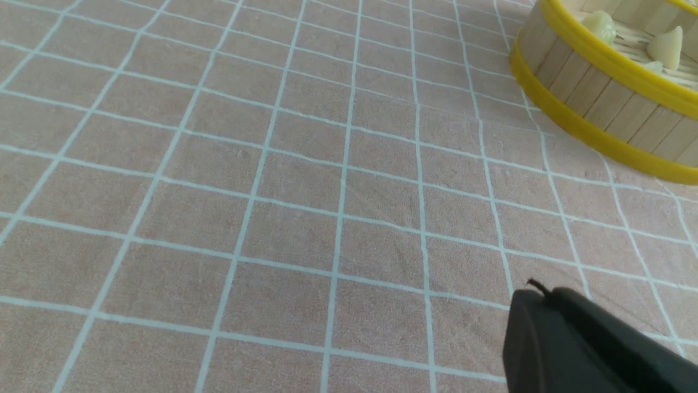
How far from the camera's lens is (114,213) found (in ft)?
0.765

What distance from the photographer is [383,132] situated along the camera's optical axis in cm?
33.0

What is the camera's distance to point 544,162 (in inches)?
13.87

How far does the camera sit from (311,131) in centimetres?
31.1

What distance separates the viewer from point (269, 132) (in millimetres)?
300

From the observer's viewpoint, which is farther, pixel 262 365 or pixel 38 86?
pixel 38 86

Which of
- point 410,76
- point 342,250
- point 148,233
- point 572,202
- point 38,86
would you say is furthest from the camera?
point 410,76

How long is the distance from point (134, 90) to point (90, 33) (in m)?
0.064

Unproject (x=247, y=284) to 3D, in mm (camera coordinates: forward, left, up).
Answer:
(225, 48, -37)

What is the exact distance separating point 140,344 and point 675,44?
1.646ft

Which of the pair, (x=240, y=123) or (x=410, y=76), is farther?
(x=410, y=76)

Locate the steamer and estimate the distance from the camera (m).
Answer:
(594, 97), 0.363 m

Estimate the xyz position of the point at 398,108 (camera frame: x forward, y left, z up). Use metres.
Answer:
(0.352, -0.033, 0.068)

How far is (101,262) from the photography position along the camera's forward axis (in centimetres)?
21.5

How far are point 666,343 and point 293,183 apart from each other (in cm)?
22.1

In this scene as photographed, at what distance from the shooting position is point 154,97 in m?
0.295

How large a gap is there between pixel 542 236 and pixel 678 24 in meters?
0.325

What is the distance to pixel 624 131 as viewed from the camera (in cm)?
36.1
